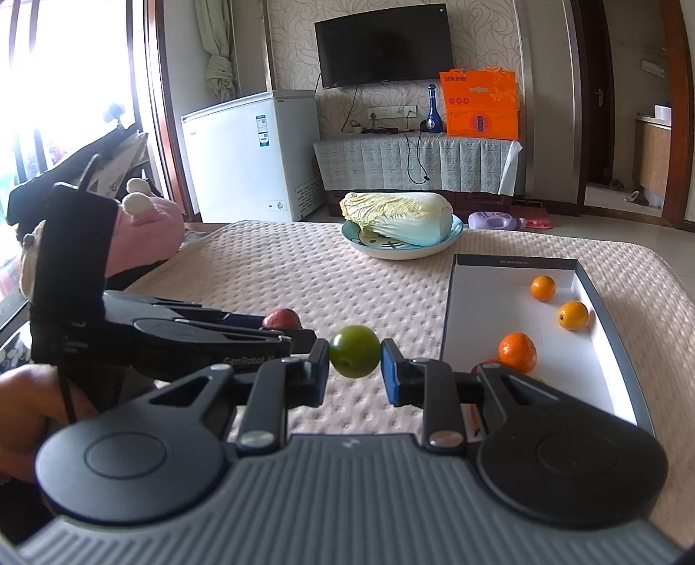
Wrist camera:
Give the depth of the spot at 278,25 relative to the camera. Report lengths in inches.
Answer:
about 76.1 in
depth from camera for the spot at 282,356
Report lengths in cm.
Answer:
about 16.6 cm
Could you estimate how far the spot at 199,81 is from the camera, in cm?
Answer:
about 208.1 cm
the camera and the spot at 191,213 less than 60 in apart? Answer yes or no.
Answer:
no
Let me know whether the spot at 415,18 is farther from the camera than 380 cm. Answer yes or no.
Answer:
no
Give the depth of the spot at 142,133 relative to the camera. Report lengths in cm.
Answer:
about 116.8 cm
